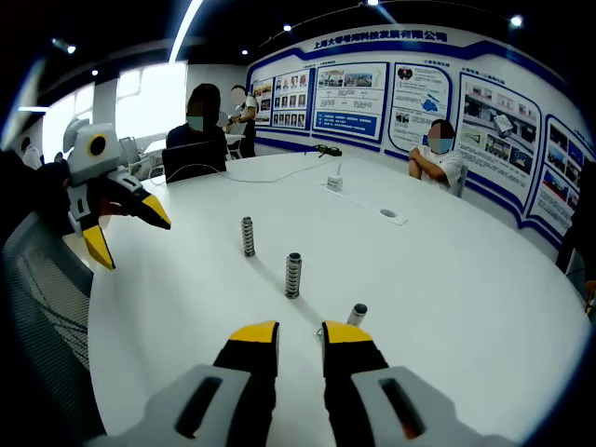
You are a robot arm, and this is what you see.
> farther from camera: pixel <308, 74> or pixel <153, 146>?
(A) pixel <308, 74> (B) pixel <153, 146>
(A)
> Quick sanity check: pixel <300, 391> more than 0.3m out from the camera?
(A) No (B) Yes
(A)
> How far is pixel <317, 395> away from pixel <262, 136>?
(A) 4.29m (B) 7.71m
(A)
> Could you estimate how far pixel <317, 395> is from the camera?
(A) 0.06m (B) 0.12m
(B)
> Depth estimate for pixel <211, 285>, please.
(A) 0.12m (B) 0.38m (C) 0.21m
(C)
